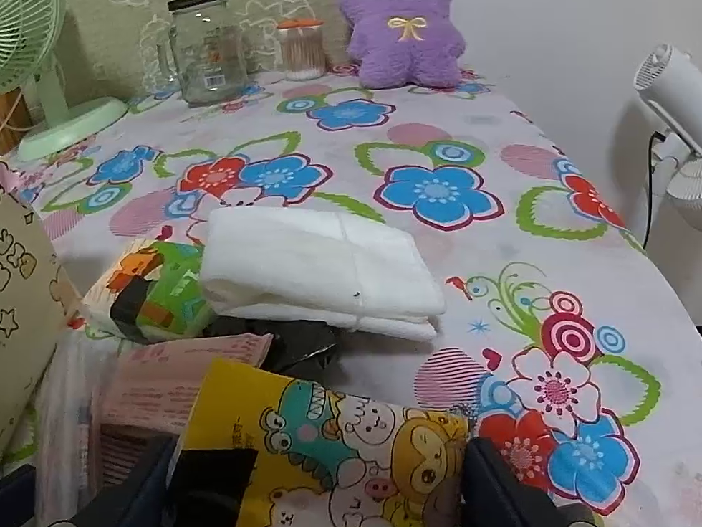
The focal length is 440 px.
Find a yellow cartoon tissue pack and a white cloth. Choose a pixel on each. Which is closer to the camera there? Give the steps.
Yellow cartoon tissue pack: pixel (291, 475), depth: about 9.9 cm
White cloth: pixel (283, 264), depth: about 14.5 cm
Comparison: 9.9 < 14.5
Closer: yellow cartoon tissue pack
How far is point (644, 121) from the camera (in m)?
0.550
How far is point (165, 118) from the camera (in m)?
0.457
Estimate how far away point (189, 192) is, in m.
0.299
